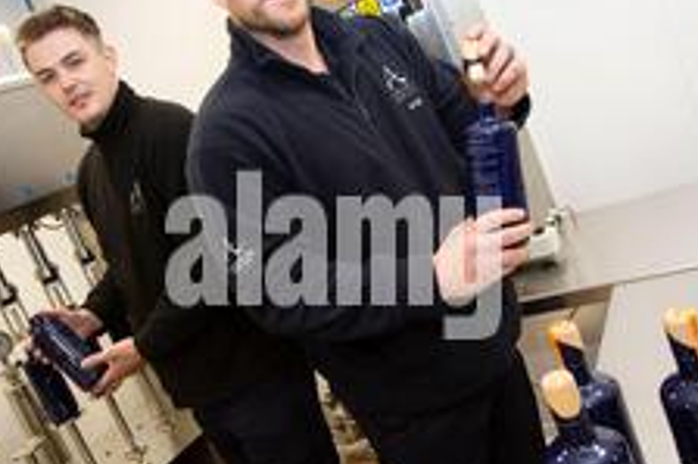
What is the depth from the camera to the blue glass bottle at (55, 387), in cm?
203.7
